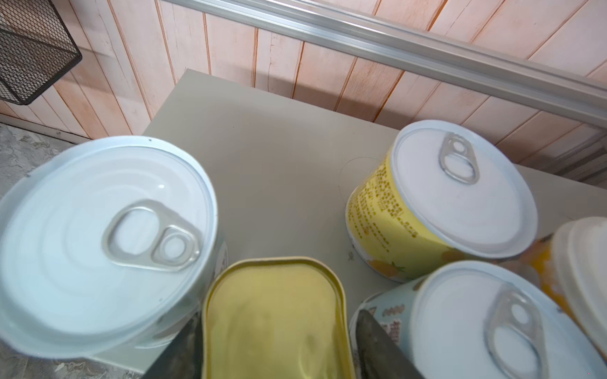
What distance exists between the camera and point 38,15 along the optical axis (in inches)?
12.37

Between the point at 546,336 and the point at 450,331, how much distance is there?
0.123 feet

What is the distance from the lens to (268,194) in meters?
0.168

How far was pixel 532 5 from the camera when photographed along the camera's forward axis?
0.865 feet

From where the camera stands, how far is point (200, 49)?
344mm

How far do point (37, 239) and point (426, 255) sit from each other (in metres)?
0.159

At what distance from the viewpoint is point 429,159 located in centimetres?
13.2

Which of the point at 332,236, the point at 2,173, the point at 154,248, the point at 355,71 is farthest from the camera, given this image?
the point at 2,173

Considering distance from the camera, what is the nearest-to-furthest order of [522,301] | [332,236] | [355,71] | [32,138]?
[522,301] → [332,236] → [355,71] → [32,138]

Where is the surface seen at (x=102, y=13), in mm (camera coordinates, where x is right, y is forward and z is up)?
(-299, 319, 246)

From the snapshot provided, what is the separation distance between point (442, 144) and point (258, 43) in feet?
0.957

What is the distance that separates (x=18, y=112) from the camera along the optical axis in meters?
0.511

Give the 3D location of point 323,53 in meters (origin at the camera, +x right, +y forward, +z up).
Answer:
(0.026, 0.329, 0.176)

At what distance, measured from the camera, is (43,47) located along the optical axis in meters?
0.310

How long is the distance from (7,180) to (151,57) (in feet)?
1.435

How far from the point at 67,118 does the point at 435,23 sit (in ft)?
2.437

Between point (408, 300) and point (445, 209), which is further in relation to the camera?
point (445, 209)

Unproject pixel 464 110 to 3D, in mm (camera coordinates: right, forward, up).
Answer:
(230, 364, 107)

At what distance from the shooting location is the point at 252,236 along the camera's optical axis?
0.151 meters

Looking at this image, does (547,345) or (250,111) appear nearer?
(547,345)

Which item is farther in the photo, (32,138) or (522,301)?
(32,138)

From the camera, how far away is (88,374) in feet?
1.114

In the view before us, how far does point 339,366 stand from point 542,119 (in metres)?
0.434
